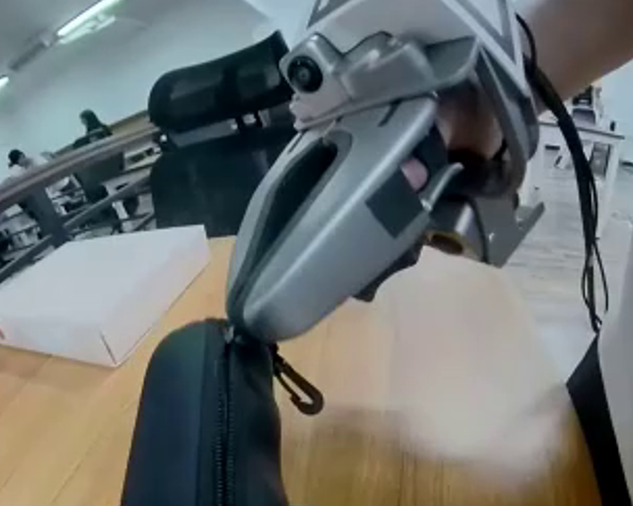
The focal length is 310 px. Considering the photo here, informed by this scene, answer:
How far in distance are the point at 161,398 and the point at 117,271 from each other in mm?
298

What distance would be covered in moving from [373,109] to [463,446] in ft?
0.66

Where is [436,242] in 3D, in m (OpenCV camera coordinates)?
(0.064, -0.007, 0.182)

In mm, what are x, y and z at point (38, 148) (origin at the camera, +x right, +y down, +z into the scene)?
(-4337, -2159, 4139)

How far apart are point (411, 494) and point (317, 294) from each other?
14.7cm

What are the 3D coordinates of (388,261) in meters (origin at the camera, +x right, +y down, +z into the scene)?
(0.025, 0.002, 0.118)

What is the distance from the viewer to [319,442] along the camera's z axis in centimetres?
19.3

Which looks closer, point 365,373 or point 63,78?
point 365,373

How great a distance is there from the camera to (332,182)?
0.399 feet

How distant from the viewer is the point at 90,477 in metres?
0.15

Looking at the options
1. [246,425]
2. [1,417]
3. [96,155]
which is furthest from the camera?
[96,155]

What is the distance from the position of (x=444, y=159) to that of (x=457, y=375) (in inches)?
7.29

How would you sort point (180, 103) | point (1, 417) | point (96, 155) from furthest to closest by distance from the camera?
point (96, 155) → point (180, 103) → point (1, 417)

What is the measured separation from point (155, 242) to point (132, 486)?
1.255ft

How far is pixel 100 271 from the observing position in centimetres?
34.1

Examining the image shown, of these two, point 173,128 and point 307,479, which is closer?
point 307,479

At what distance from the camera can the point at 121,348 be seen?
0.27 metres

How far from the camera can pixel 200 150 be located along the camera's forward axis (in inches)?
30.51

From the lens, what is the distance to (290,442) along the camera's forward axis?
0.629 feet

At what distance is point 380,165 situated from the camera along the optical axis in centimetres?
11.1

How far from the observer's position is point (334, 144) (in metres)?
0.14

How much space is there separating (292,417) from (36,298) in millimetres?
353

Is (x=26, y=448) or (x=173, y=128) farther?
(x=173, y=128)
